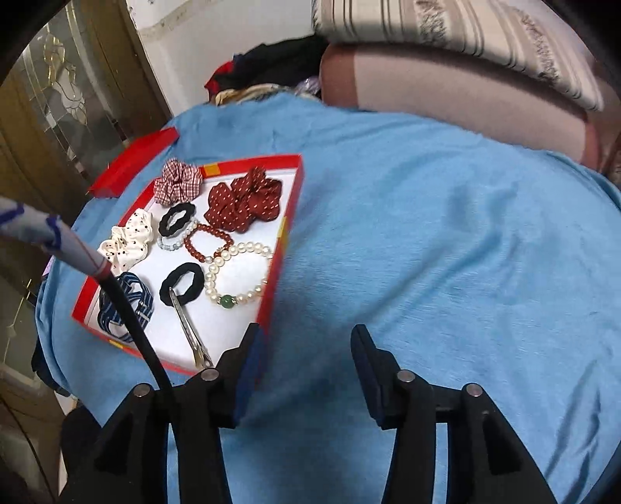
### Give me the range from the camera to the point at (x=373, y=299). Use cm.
The z-distance from the camera to the point at (x=373, y=299) is 18.2 cm.

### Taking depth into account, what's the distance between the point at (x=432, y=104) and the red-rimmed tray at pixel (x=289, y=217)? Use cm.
Between the point at (x=432, y=104) and the red-rimmed tray at pixel (x=289, y=217), the distance is 44.1 cm.

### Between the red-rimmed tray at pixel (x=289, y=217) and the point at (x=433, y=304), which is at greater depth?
Of the red-rimmed tray at pixel (x=289, y=217) and the point at (x=433, y=304), the more remote from the camera is the red-rimmed tray at pixel (x=289, y=217).

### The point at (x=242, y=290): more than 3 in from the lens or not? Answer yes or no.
yes

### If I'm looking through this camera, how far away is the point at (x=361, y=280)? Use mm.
The point at (x=361, y=280) lies at roughly 194 mm from the camera.

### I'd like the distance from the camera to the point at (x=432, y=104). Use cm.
In this image, the depth of the point at (x=432, y=104) is roughly 37.3 cm.

